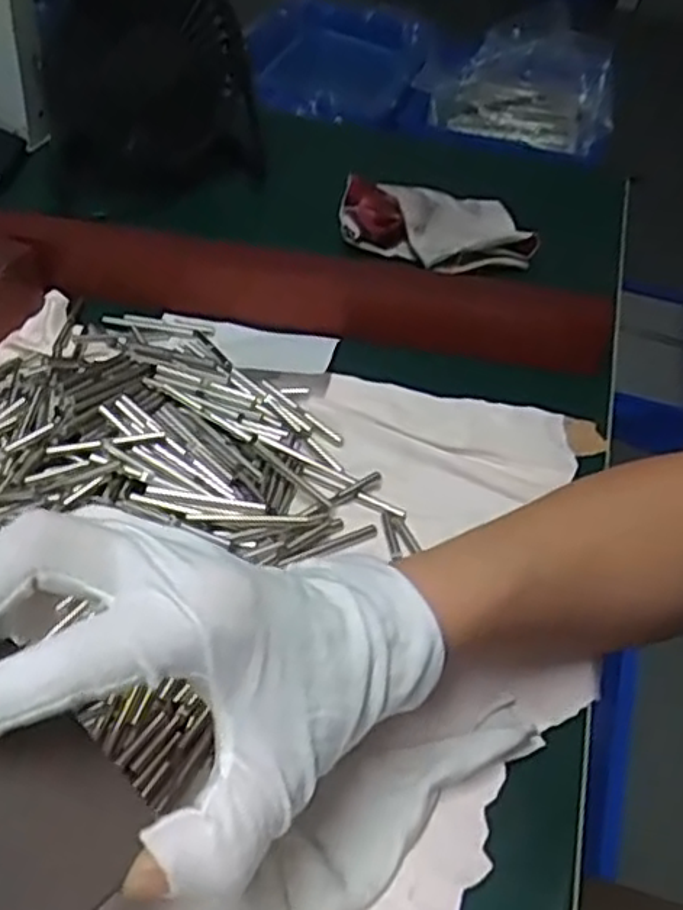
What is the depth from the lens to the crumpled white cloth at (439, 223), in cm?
56.5
